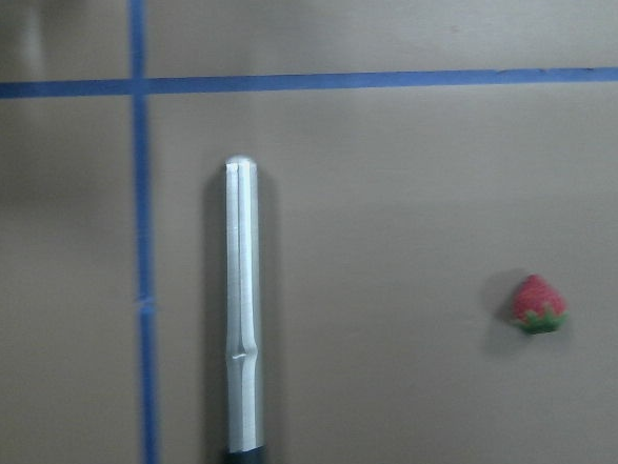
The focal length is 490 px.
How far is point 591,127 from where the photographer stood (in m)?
0.33

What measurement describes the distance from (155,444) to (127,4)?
0.27m

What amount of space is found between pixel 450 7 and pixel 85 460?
0.37 m

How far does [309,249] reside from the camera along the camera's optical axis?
1.023 feet

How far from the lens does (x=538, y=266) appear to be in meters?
0.33

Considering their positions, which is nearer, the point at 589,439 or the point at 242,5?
the point at 242,5

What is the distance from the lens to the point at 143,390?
11.77 inches

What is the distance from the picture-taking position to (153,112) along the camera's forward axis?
302mm

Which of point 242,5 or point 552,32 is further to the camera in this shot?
point 552,32

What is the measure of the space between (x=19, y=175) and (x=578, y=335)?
373 mm

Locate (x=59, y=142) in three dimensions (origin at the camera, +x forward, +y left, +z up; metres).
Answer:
(0.296, 0.152, 0.055)

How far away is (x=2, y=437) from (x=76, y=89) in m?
0.21

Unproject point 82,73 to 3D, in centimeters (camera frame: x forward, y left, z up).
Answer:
(29.8, 13.9, 9.8)

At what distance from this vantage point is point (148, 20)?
0.30m

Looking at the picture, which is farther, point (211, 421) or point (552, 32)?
point (552, 32)

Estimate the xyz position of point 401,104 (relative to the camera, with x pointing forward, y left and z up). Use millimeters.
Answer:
(320, -60, 83)

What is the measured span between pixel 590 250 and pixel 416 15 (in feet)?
0.64

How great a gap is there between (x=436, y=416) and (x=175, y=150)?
9.38 inches

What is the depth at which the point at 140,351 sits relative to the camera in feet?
0.98

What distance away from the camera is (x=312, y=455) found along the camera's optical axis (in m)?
0.31

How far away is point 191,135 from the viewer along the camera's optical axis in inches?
11.99
